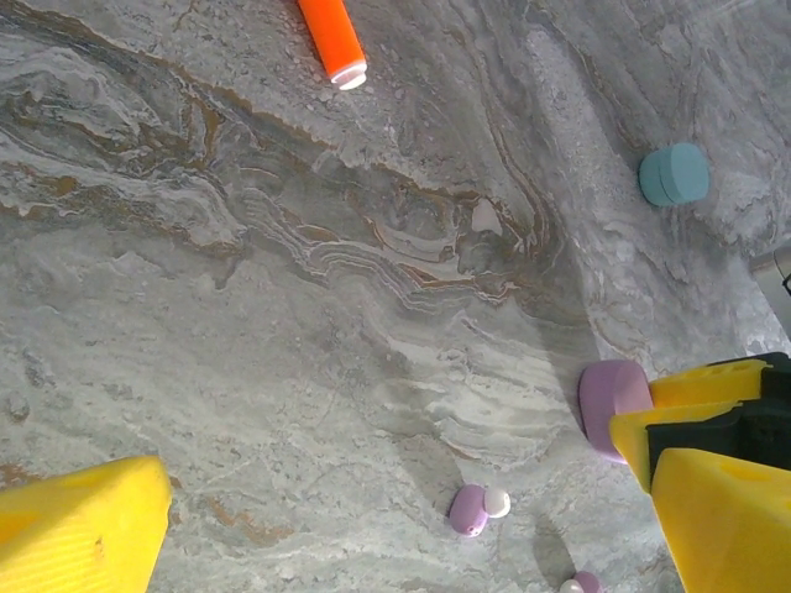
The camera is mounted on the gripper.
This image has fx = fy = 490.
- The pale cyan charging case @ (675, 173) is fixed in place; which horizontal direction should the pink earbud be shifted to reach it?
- right
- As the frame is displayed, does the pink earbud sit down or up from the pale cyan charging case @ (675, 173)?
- down
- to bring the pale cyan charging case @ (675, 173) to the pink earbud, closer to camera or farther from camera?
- closer
